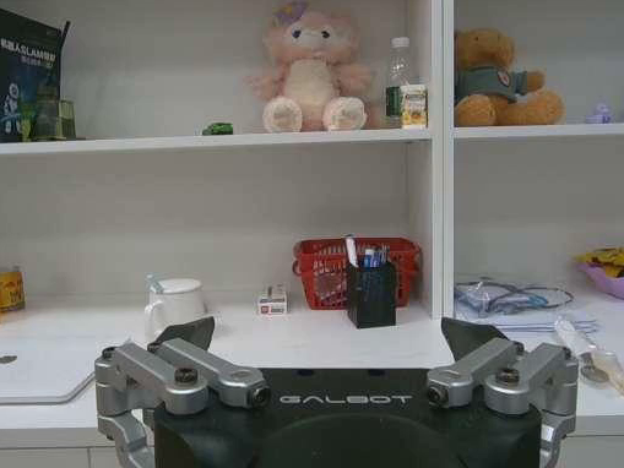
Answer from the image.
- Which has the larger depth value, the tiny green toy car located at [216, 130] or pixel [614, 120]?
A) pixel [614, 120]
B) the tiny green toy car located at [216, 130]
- A) pixel [614, 120]
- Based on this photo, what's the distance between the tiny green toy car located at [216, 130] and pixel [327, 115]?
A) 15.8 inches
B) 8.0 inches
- B) 8.0 inches
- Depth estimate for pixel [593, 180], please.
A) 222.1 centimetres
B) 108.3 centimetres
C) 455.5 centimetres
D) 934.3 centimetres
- B) 108.3 centimetres
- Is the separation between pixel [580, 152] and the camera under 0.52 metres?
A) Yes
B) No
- B) No
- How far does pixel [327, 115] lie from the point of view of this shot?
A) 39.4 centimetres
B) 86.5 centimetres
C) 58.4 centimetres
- B) 86.5 centimetres
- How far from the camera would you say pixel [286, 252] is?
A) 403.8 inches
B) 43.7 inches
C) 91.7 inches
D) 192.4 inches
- B) 43.7 inches
